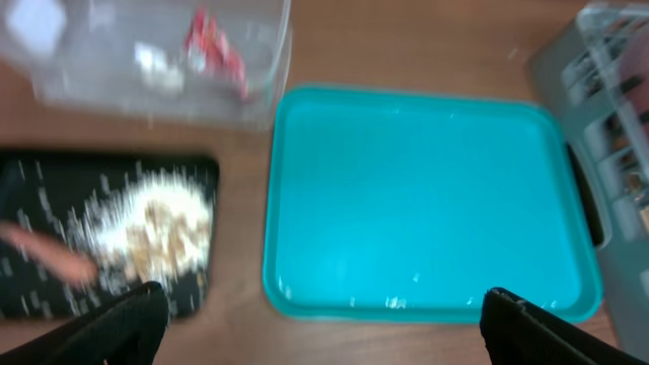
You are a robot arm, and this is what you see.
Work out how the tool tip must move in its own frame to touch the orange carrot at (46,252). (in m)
0.307 metres left, 0.154 metres down, 0.217 metres forward
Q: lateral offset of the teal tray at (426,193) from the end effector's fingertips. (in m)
0.134 metres right
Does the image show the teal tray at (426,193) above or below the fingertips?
above
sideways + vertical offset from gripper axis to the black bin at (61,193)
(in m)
0.312 metres left, 0.107 metres down
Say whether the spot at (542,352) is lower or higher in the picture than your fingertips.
lower
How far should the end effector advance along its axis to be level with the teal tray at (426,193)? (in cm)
~31.8 centimetres
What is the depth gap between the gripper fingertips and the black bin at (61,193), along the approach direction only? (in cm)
~26.9 centimetres
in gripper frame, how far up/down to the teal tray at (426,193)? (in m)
0.132 metres down
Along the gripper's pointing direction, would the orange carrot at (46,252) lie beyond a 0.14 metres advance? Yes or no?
yes
